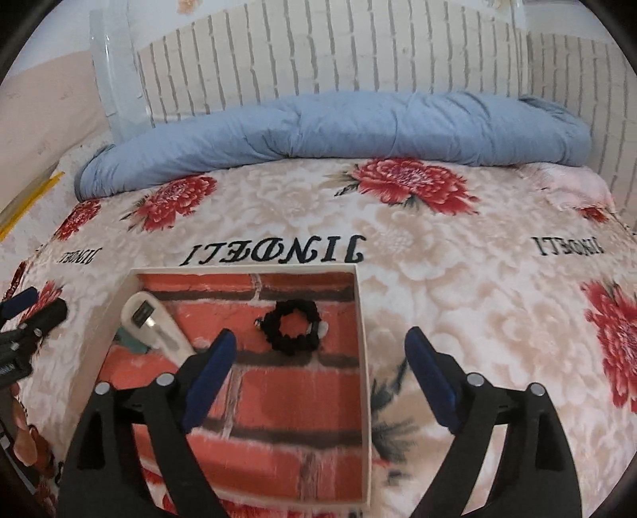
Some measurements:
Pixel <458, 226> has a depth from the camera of 34.4 cm.
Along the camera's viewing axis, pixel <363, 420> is 16.6 cm out.
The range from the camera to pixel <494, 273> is 26.8 cm.
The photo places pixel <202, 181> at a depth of 57.9 cm.
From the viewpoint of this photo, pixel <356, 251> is 33.4 cm away.
